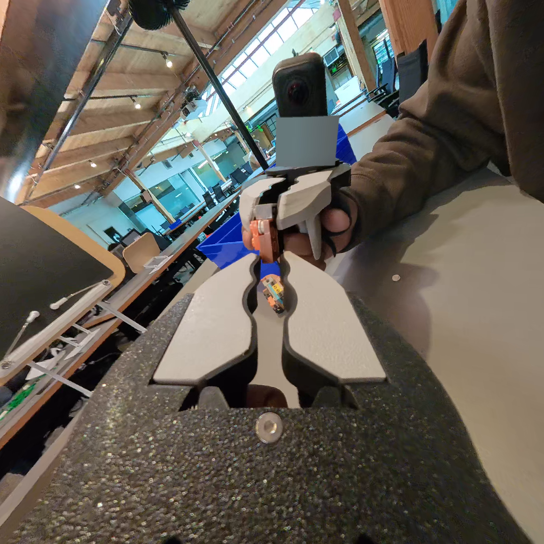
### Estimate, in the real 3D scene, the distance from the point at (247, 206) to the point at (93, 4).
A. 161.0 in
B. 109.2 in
B

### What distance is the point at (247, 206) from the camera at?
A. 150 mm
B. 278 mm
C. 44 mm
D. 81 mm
A

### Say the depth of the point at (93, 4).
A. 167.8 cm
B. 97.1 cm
A

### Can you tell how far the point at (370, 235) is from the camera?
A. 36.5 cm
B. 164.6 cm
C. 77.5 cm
A

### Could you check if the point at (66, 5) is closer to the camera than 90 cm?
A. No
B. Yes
A

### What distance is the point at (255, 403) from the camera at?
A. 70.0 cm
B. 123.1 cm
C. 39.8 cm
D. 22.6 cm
D

